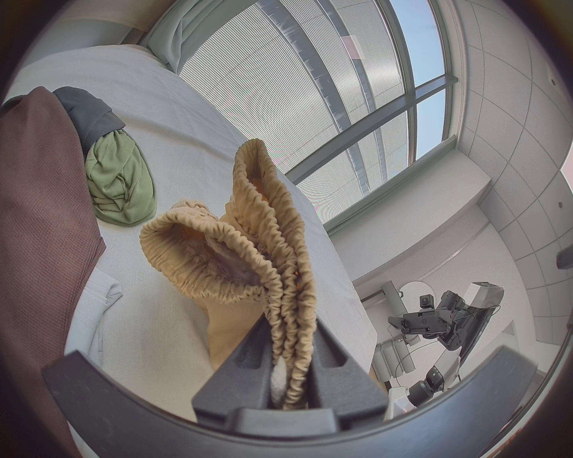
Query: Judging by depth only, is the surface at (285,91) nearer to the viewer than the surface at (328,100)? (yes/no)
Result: Yes.
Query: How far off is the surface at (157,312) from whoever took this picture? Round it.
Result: 12 cm.
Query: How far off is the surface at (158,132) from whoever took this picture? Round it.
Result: 24 cm.
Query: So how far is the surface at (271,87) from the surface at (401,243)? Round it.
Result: 216 cm.
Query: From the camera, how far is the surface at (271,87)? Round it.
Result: 82 cm.
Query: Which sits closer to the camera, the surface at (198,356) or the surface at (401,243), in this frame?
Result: The surface at (198,356).
